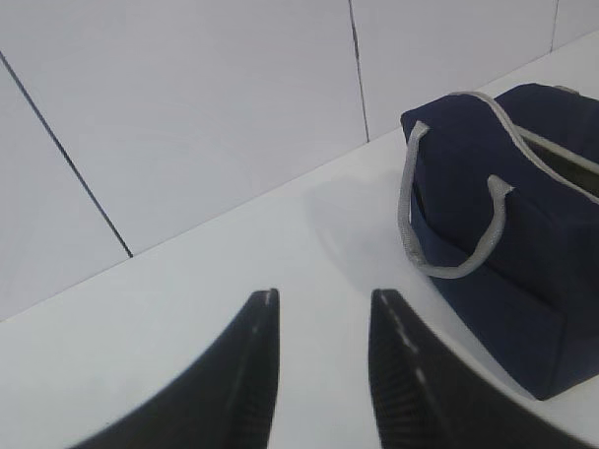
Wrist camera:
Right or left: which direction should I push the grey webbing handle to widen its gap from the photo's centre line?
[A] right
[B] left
[A]
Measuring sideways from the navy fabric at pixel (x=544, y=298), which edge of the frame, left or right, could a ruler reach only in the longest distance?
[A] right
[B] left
[B]
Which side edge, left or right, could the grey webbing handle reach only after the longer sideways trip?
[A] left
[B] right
[A]
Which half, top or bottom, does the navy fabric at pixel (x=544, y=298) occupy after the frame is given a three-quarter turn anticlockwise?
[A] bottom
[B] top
[A]
